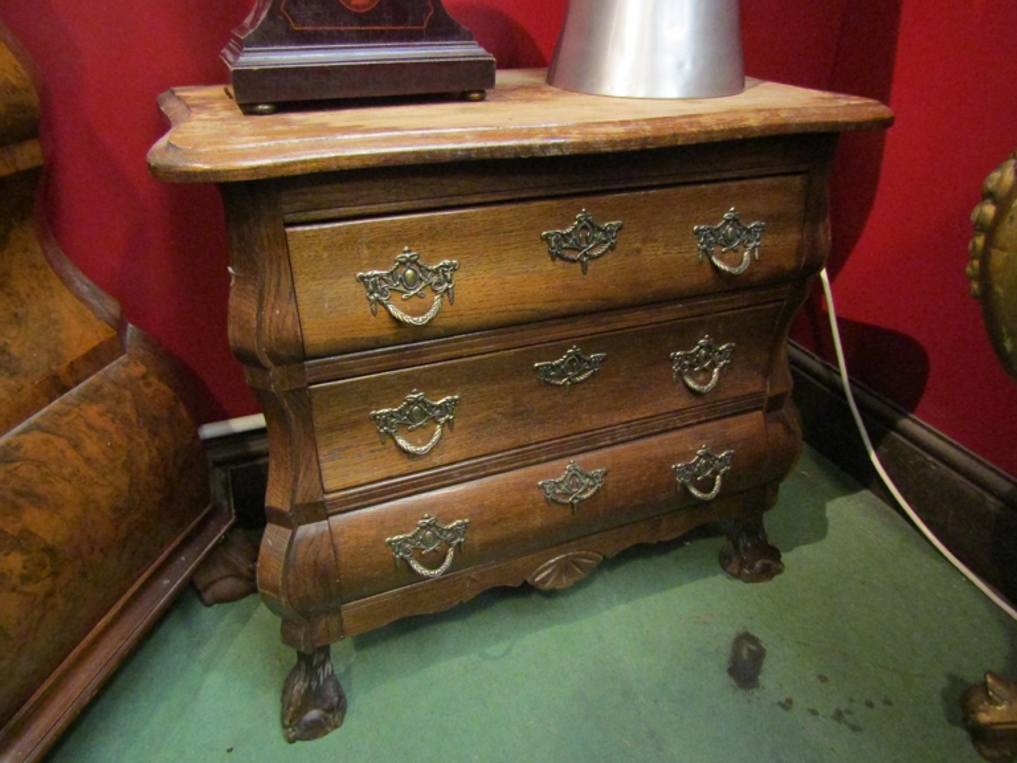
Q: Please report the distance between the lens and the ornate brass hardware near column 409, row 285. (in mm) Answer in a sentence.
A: Relative to the camera, the ornate brass hardware near column 409, row 285 sits at a depth of 860 mm.
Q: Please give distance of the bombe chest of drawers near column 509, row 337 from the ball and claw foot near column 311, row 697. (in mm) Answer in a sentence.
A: The distance from the bombe chest of drawers near column 509, row 337 to the ball and claw foot near column 311, row 697 is 515 mm.
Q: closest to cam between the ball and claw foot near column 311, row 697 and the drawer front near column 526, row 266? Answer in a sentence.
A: In the comparison between the ball and claw foot near column 311, row 697 and the drawer front near column 526, row 266, the closer to the camera is the drawer front.
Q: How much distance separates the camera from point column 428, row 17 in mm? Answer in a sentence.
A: The depth at point column 428, row 17 is 889 mm.
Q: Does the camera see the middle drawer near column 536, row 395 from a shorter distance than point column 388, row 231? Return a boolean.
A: false
